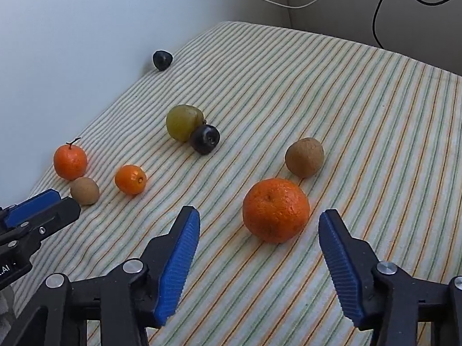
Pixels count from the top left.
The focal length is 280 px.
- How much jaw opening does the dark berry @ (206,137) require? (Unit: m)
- 0.024 m
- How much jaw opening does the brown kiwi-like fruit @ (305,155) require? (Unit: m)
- 0.027 m
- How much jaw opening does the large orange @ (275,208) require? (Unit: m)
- 0.038 m
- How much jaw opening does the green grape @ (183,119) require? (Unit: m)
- 0.032 m
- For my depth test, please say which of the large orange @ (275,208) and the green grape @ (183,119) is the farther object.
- the green grape
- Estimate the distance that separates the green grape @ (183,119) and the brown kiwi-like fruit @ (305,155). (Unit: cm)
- 10.7 cm
